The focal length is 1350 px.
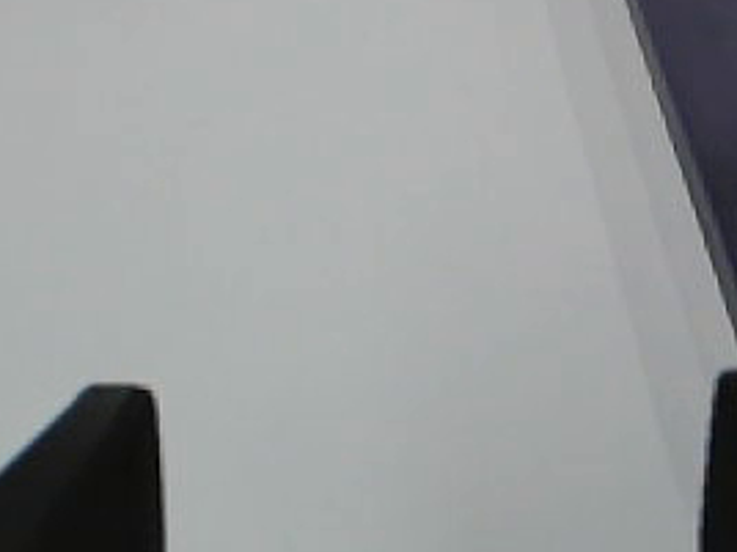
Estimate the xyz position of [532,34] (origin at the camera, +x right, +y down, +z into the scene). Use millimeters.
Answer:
(65, -96, 529)

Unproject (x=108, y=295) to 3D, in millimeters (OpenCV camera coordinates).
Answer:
(-91, 6, 483)

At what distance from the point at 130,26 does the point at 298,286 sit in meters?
0.161

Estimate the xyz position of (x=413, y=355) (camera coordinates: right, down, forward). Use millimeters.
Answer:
(15, 26, 450)

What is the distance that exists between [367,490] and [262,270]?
0.309 ft

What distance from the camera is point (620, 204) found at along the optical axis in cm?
47.3

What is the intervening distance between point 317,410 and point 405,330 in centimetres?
4.0

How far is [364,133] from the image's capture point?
511 millimetres

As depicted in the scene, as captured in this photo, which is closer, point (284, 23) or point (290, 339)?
point (290, 339)

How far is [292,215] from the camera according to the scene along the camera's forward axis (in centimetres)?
49.3

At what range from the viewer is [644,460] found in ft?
1.364

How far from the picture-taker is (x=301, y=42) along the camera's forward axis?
1.787ft

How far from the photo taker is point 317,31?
0.548 metres

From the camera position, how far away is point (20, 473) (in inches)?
4.02

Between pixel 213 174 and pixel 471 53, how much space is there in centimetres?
11.2

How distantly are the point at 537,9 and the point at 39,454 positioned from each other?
1.503ft

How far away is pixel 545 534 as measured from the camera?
0.407 metres

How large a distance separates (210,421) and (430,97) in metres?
0.153

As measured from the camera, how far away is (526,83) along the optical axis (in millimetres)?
514
